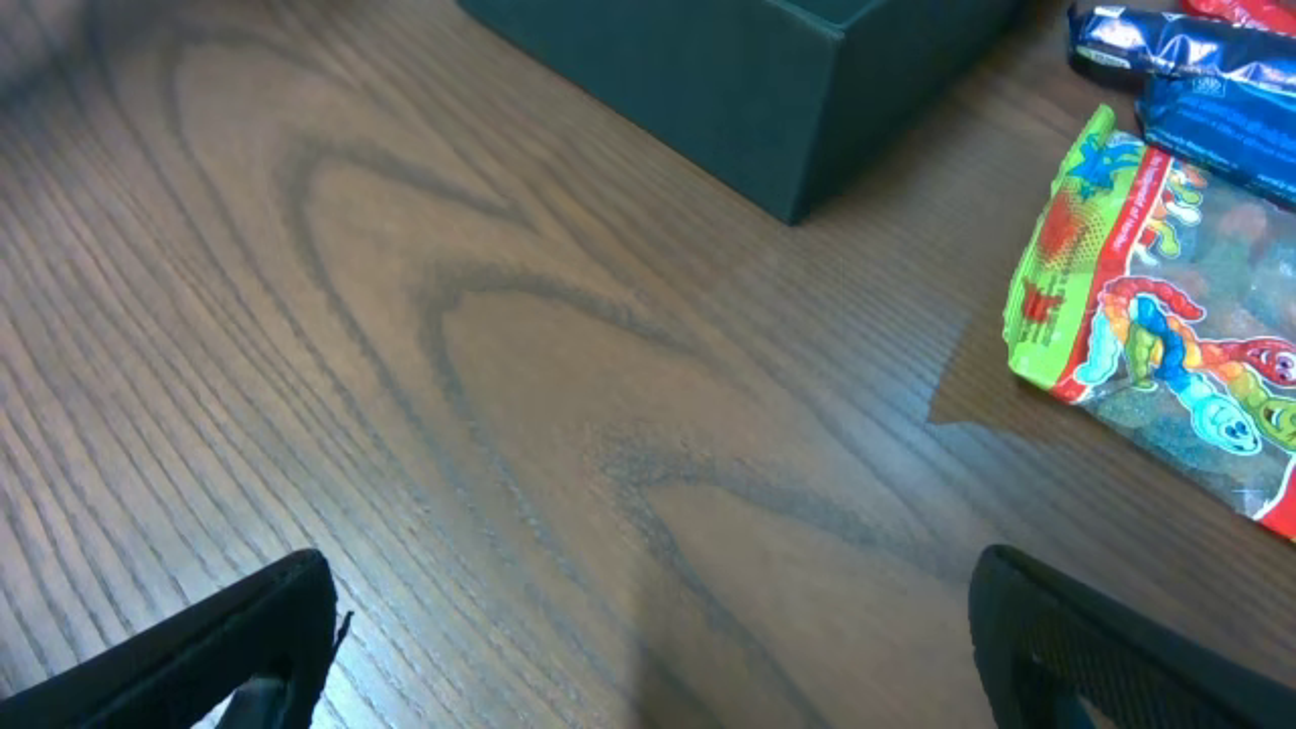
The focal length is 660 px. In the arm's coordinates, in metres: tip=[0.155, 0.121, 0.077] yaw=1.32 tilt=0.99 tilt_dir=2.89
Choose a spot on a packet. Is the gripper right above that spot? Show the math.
Packet: at (1149, 314)
Spot straight below the gripper: (641, 678)
Offset right in the picture ≈ 0.159 m
Offset up in the picture ≈ 0.102 m
Picture right, in the arm's axes = (cos(yaw), sin(yaw)) = (cos(1.32), sin(1.32)) = (0.248, 0.969)
Picture up, in the arm's axes = (-sin(yaw), cos(yaw)) = (-0.969, 0.248)
Move = offset right * picture right + offset up * picture up = 0.159 * (0.248, 0.969) + 0.102 * (-0.969, 0.248) = (-0.059, 0.179) m
Target = tip + move = (0.155, 0.121) + (-0.059, 0.179) = (0.096, 0.300) m
Distance to move = sqrt((-0.059)^2 + 0.179^2) = 0.188 m
Lined up (within 0.02 m)? 0.188 >= 0.02, so no
